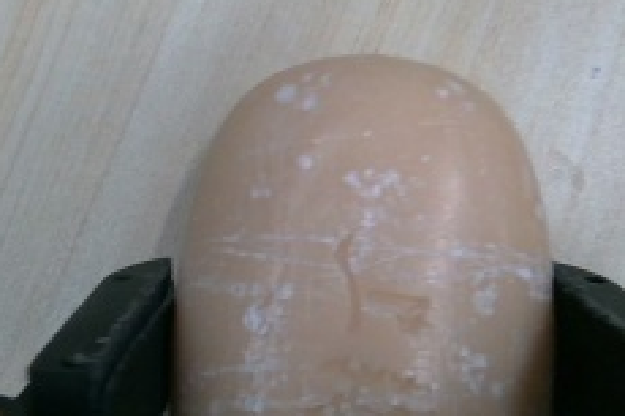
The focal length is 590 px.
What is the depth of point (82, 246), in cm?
11.0
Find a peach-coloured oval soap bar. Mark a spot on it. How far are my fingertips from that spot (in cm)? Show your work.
Where the fingertips would meet: pixel (349, 303), depth: about 11.4 cm
Peach-coloured oval soap bar: pixel (362, 333), depth: about 7.2 cm
Forward = object depth - fingertip depth = 7.2 - 11.4 = -4.2 cm
Right of the fingertips: about -0.2 cm
Down from the fingertips: about 0.1 cm
Distance = sqrt(forward^2 + right^2 + down^2) = sqrt((-4.2)^2 + (-0.2)^2 + 0.1^2) = 4.2 cm
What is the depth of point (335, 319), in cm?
7.3
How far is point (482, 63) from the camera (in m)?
0.113
